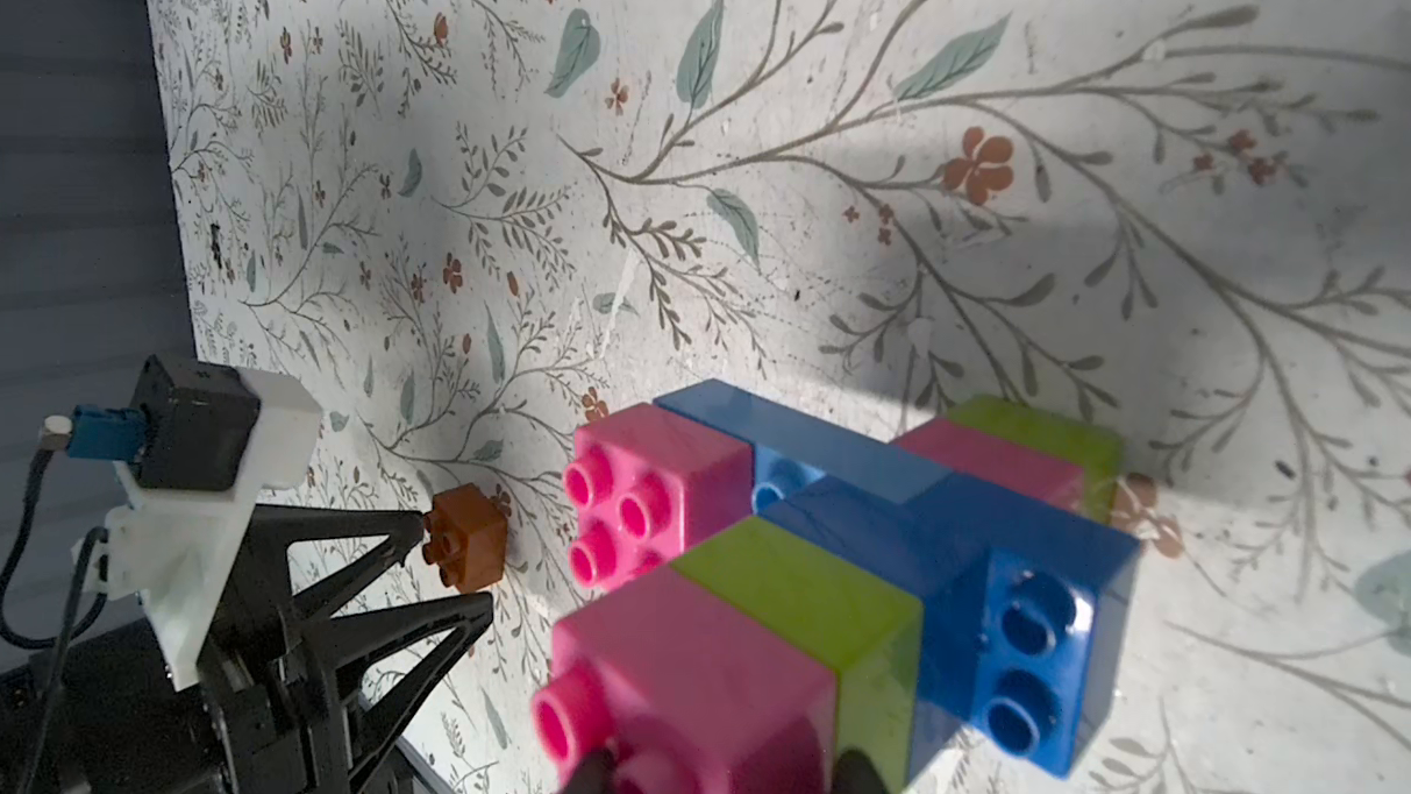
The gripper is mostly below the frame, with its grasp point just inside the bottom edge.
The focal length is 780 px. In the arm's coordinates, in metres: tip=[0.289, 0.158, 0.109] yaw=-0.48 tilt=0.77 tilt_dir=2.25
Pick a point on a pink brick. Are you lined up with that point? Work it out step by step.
Pink brick: at (715, 690)
Spot straight below the gripper: (740, 792)
Offset right in the picture ≈ 0.000 m
Offset up in the picture ≈ 0.016 m
Picture right, in the arm's axes = (cos(yaw), sin(yaw)) = (cos(-0.48), sin(-0.48)) = (0.887, -0.462)
Picture up, in the arm's axes = (-sin(yaw), cos(yaw)) = (0.462, 0.887)
Move = offset right × picture right + offset up × picture up = 0.000 × (0.887, -0.462) + 0.016 × (0.462, 0.887) = (0.007, 0.014) m
Goal = tip + move = (0.289, 0.158) + (0.007, 0.014) = (0.296, 0.172) m
Length of the move = √(0.007² + 0.014²) = 0.016 m
Lined up (within 0.02 m)? 0.016 < 0.02, so yes
